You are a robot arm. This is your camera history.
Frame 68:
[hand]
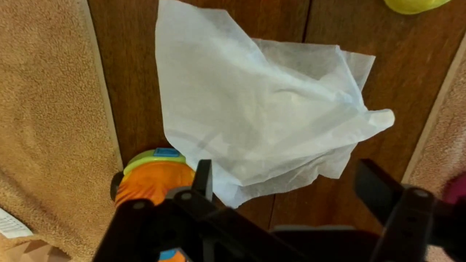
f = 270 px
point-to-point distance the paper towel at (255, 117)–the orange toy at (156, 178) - 0.10 metres
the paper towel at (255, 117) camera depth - 0.24 metres
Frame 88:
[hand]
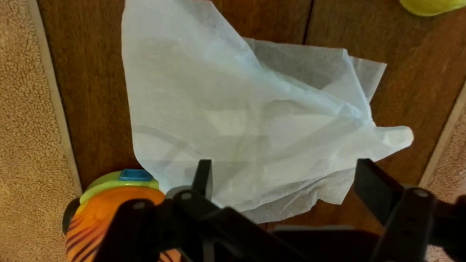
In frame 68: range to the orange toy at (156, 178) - 0.22 metres
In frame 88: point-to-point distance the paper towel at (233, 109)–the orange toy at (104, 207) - 0.11 metres
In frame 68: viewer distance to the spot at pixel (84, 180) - 0.26 metres
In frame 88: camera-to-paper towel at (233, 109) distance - 0.20 metres
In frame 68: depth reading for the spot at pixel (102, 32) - 0.22 metres
